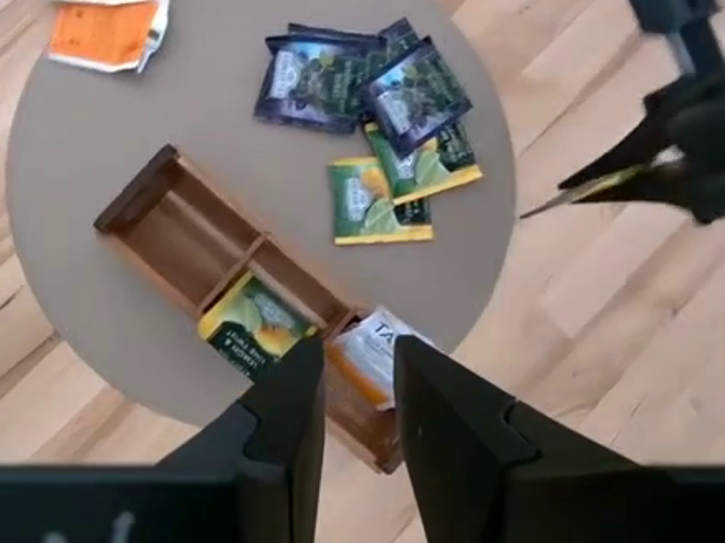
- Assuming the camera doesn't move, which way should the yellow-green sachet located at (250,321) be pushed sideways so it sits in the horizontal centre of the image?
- Right.
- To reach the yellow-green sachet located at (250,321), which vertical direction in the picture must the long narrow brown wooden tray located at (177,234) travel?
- Down.
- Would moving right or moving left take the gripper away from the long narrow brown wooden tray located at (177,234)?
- Right.
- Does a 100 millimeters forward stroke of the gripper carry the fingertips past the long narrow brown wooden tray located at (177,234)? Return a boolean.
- False
